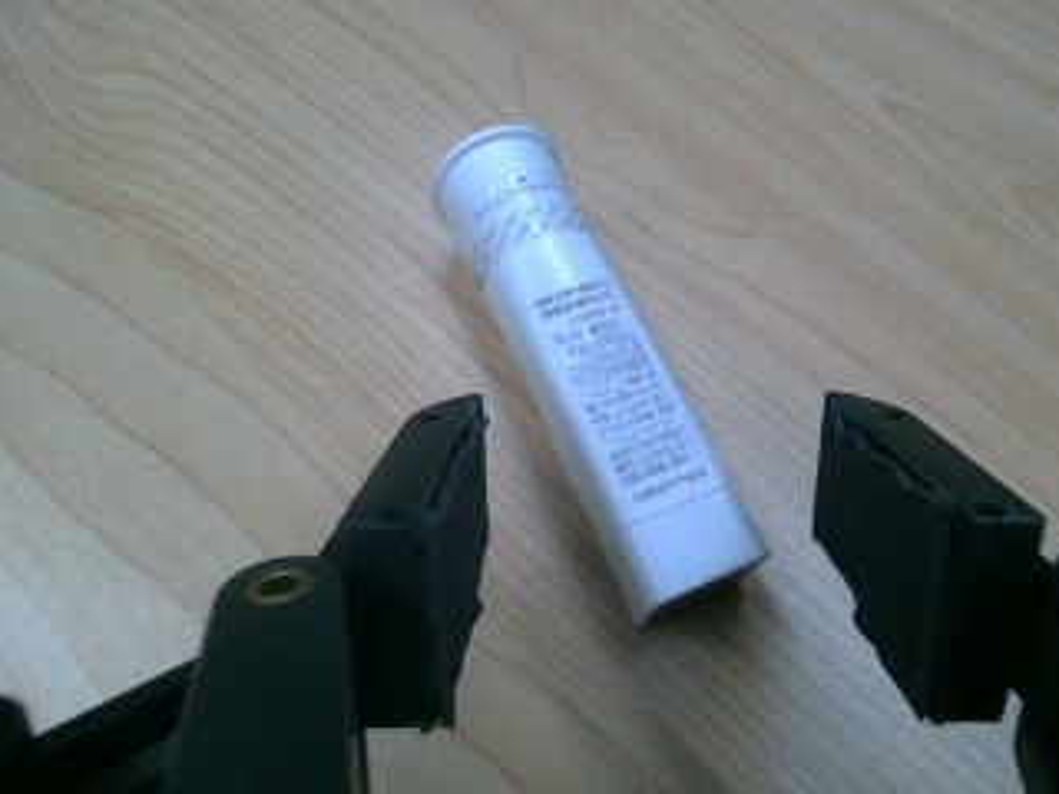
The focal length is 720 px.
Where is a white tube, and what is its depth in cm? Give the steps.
Pixel: (597, 355)
Opposite edges: (531, 393), (646, 335)
Apparent size = √((646 − 531)² + (393 − 335)²) = 129 px
Actual size ≈ 2.1 cm
Depth = focal length × actual size ÷ apparent size = 720 × 2.1 ÷ 129 = 11.7 cm
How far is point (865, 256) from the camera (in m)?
0.154
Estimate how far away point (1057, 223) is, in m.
0.162
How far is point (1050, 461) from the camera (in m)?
0.133
